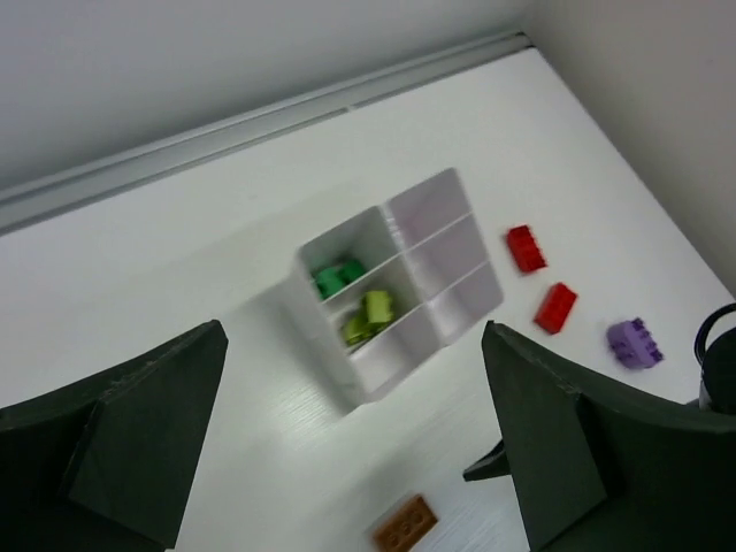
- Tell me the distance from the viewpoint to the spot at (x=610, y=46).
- Its depth is about 28.6 inches.
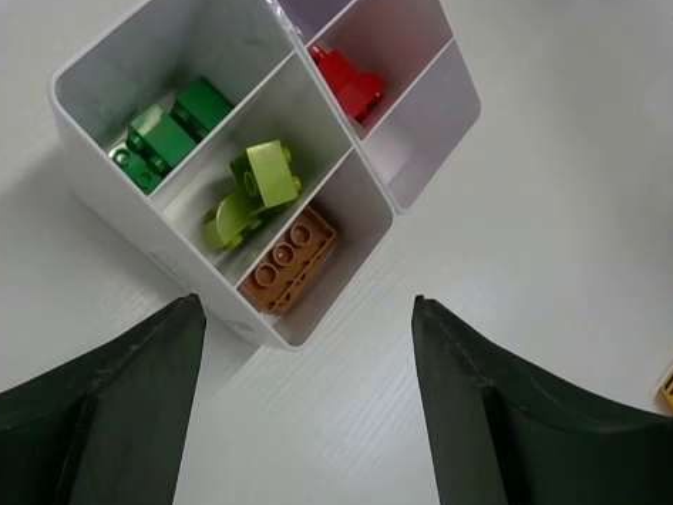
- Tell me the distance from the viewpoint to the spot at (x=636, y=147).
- Its depth is about 19.4 inches.
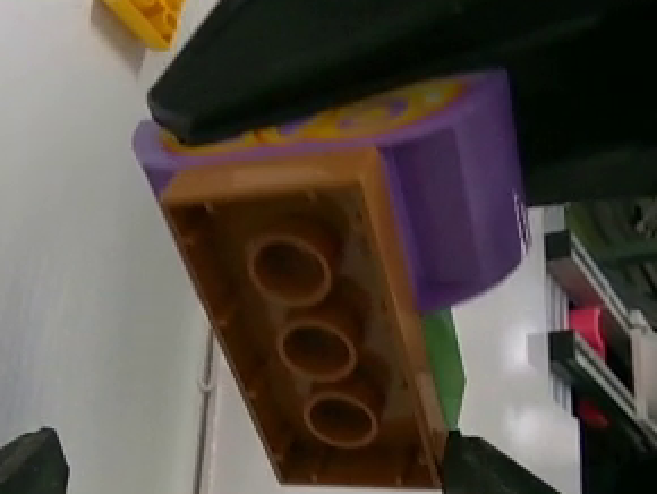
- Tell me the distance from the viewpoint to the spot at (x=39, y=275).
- Its depth is about 12.4 inches.
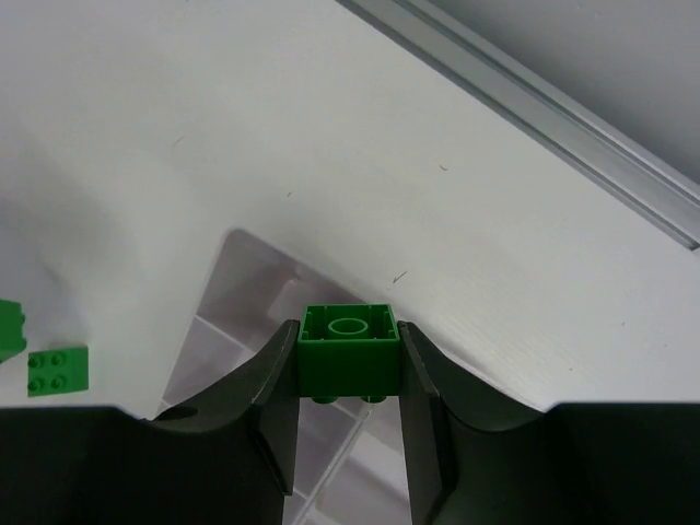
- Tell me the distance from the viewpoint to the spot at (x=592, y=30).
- Its depth is about 11.6 inches.
